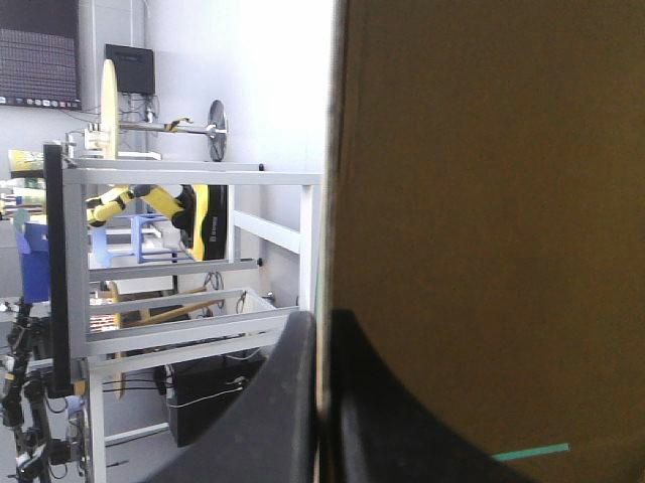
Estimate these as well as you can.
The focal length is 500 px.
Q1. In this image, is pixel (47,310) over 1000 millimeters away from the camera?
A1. Yes.

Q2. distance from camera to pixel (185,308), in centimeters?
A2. About 278.8 centimeters.

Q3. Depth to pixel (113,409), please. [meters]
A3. Somewhere near 2.451 meters.

